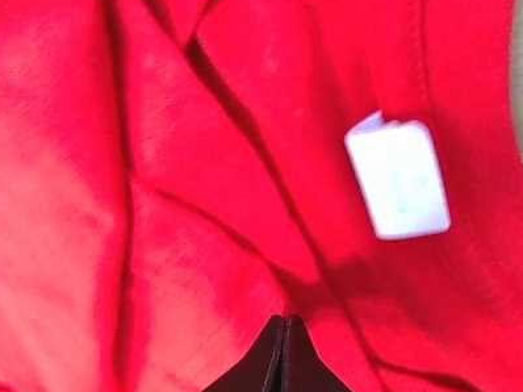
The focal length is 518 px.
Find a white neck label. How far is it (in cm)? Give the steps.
Pixel: (398, 178)
Edge pixels: (379, 113), (420, 236)
Apparent size = √((420 − 379)² + (236 − 113)²) = 130 px
Real size ≈ 3.0 cm
Distance from the camera = focal length × real size ÷ apparent size = 518 × 3.0 ÷ 130 = 12.0 cm
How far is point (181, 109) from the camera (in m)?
0.125
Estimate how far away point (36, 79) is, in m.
0.115
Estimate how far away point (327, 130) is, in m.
0.120
